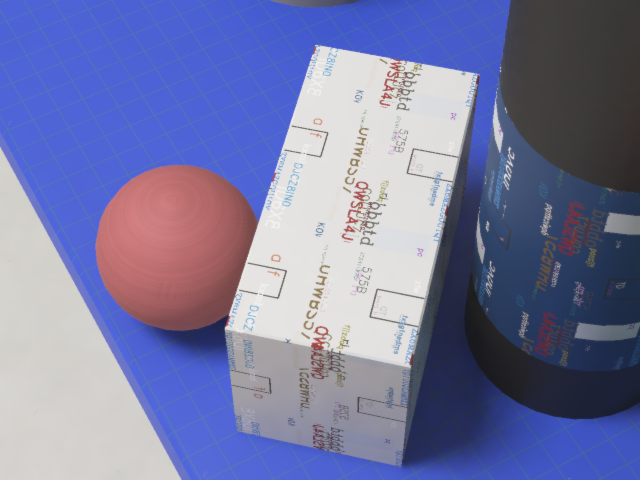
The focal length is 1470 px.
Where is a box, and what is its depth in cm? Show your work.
Position in the image: (352, 255)
Endpoints: (302, 444), (391, 58)
Apparent size = sqrt((391 - 302)**2 + (444 - 58)**2) = 396 px
Real size ~ 15.6 cm
Depth = focal length * real size / apparent size = 1470 * 15.6 / 396 = 57.9 cm
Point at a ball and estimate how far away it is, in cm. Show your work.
Position in the image: (175, 246)
Endpoints: (146, 323), (196, 167)
Apparent size = sqrt((196 - 146)**2 + (323 - 167)**2) = 164 px
Real size ~ 6.5 cm
Depth = focal length * real size / apparent size = 1470 * 6.5 / 164 = 58.3 cm
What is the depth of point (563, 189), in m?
0.469
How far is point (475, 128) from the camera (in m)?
0.668
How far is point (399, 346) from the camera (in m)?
0.511
